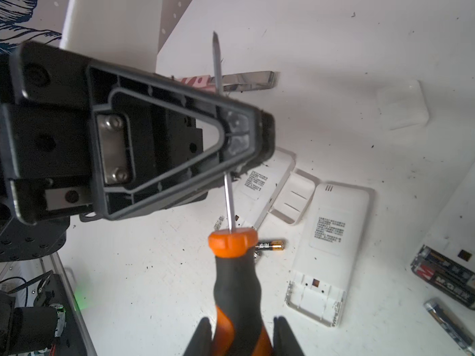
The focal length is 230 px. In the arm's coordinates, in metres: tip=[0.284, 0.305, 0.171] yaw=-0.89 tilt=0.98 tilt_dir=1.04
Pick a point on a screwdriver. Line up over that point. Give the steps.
Screwdriver: at (241, 346)
Spot straight below the gripper: (241, 328)
Offset right in the picture ≈ 0.010 m
Offset up in the picture ≈ -0.003 m
Picture right, in the arm's axes = (cos(yaw), sin(yaw)) = (cos(-0.89), sin(-0.89)) = (0.629, -0.777)
Picture up, in the arm's axes = (-sin(yaw), cos(yaw)) = (0.777, 0.629)
Move = offset right × picture right + offset up × picture up = 0.010 × (0.629, -0.777) + (-0.003) × (0.777, 0.629) = (0.004, -0.010) m
Target = tip + move = (0.284, 0.305) + (0.004, -0.010) = (0.288, 0.295) m
Distance to move = √(0.004² + (-0.010)²) = 0.011 m
Lined up to begin with (within 0.02 m)? 0.011 < 0.02, so yes
